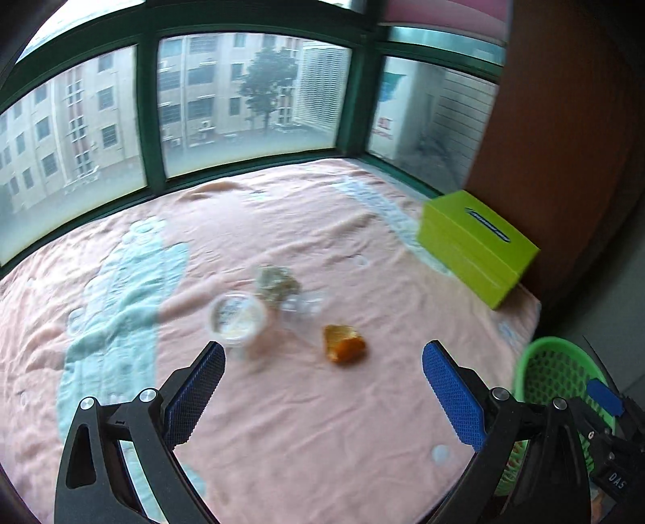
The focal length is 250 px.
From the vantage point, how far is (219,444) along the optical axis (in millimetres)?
181

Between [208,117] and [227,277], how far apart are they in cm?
44.3

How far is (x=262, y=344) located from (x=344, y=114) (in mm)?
752

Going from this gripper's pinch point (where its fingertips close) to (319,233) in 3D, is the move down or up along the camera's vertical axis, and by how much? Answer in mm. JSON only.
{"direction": "up", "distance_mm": 105}

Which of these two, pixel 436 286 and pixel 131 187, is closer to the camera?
pixel 436 286

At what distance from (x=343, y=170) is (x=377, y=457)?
683mm

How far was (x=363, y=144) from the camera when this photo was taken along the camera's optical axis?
2.567 ft

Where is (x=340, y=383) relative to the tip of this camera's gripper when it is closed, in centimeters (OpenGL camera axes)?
(2.0, -8.1, -11.6)

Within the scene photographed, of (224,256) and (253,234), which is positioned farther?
(253,234)

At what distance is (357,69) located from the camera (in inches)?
22.51

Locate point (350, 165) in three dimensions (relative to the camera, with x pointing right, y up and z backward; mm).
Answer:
(86, 330, -697)

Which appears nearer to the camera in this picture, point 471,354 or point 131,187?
point 471,354

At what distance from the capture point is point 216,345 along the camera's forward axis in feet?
0.33

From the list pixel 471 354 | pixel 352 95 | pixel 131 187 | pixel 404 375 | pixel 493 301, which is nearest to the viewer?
pixel 404 375

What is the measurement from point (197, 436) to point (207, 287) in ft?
0.64

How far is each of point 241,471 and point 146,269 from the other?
32.0 centimetres

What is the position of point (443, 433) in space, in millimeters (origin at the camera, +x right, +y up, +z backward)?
(132, -173, -205)

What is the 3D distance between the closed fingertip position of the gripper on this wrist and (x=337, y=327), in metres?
0.15

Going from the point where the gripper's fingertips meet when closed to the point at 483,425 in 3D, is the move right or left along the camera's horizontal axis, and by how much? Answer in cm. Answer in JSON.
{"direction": "right", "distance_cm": 5.1}

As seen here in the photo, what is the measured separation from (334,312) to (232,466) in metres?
0.22

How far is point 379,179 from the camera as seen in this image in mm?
651

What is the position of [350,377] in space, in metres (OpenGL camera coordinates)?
(0.032, -0.112, -0.252)

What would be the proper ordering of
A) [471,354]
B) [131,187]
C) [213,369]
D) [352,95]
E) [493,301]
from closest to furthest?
[213,369], [471,354], [493,301], [131,187], [352,95]

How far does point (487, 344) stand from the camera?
29.2 centimetres

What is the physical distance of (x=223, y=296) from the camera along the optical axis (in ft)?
0.89

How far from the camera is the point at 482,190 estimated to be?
0.41m

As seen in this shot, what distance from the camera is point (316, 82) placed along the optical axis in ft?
1.89
